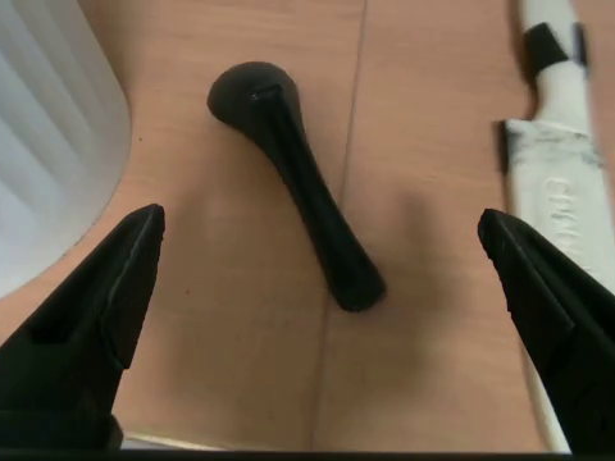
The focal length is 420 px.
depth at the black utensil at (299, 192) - 20.8 cm
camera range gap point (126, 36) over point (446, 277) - 4.8 cm
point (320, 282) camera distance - 20.4 cm
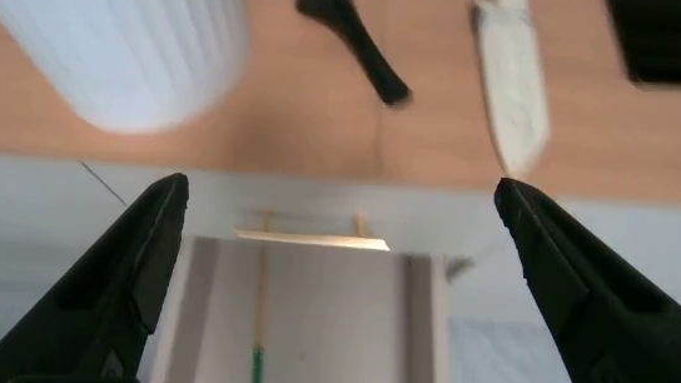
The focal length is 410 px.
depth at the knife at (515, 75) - 35.8 cm
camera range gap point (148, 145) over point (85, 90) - 4.2 cm
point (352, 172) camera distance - 31.9 cm
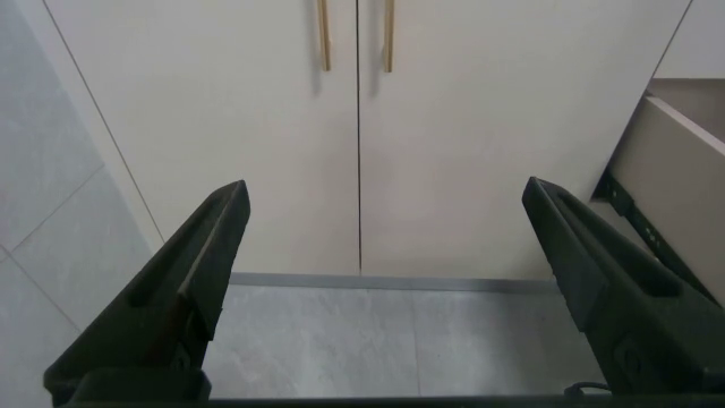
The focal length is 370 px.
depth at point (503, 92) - 54.3 cm
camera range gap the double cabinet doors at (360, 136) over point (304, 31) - 10.5 cm
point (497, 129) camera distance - 58.3 cm
